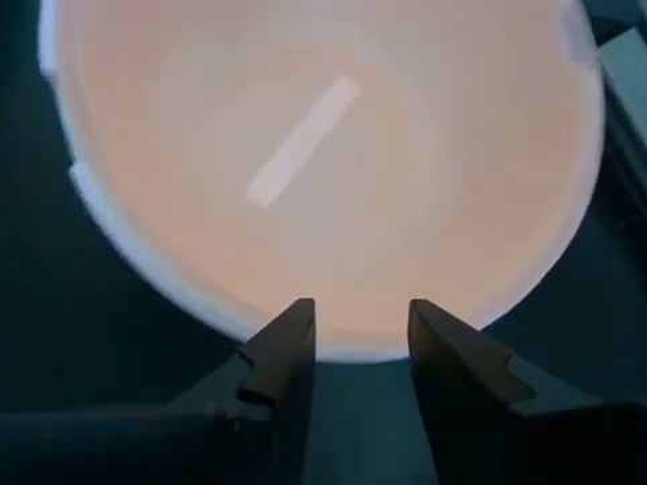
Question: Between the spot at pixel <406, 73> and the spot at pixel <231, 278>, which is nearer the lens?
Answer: the spot at pixel <231, 278>

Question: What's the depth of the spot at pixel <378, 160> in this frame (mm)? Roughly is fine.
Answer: 211 mm

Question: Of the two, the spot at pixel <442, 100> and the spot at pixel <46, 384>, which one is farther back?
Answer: the spot at pixel <442, 100>

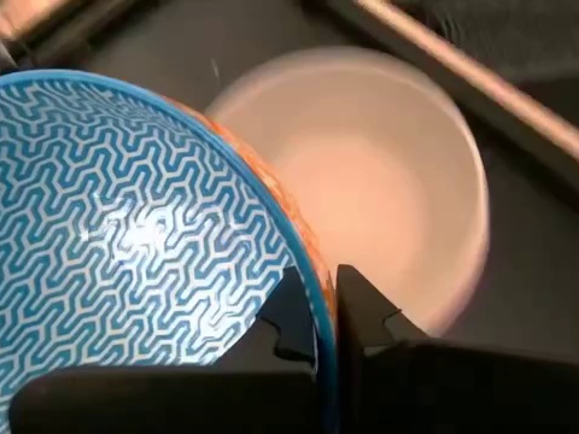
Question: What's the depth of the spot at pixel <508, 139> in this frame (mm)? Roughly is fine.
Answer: 315 mm

